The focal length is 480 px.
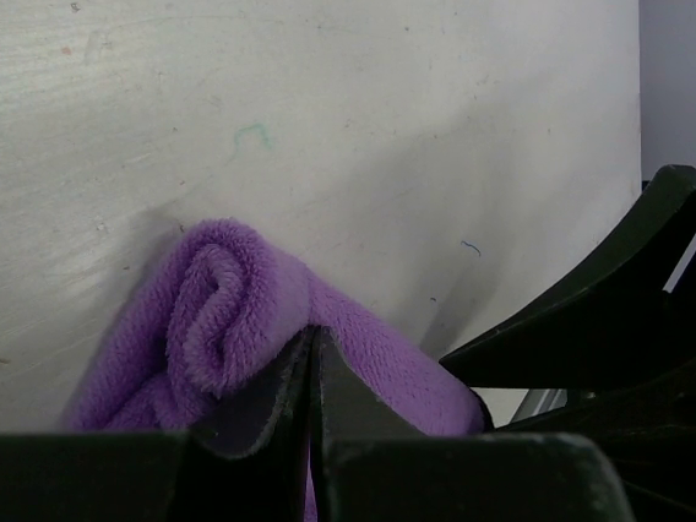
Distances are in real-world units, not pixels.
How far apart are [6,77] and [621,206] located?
22.04 inches

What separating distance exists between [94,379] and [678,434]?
155 mm

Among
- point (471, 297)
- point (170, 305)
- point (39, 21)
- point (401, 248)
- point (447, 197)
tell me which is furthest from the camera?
point (471, 297)

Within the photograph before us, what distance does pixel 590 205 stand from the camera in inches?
16.73

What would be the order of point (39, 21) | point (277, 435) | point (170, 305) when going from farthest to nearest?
point (170, 305) > point (39, 21) > point (277, 435)

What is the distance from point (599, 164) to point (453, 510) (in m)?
0.478

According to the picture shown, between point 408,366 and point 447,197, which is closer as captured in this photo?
point 408,366

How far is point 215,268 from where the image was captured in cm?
12.1

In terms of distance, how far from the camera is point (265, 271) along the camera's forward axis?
12.2 centimetres

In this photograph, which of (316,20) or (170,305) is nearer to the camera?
(170,305)

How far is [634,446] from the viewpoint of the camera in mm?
143

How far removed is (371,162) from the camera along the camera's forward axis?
0.187 meters

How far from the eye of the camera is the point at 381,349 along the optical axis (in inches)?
6.13

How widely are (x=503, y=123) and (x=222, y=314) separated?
219 mm

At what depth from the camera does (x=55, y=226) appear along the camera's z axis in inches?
4.12

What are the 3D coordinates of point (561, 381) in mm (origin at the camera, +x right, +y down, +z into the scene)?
(92, 52, 206)

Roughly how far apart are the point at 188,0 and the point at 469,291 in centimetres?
19.2

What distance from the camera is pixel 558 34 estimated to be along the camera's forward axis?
33.3 cm

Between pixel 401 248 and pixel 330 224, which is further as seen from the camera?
pixel 401 248

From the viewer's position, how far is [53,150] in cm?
10.3

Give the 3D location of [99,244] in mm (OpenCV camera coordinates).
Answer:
(-59, -4, 112)

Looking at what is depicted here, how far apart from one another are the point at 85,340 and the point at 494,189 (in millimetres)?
226

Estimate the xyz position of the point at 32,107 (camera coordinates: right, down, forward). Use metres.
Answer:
(-0.067, -0.033, 0.099)
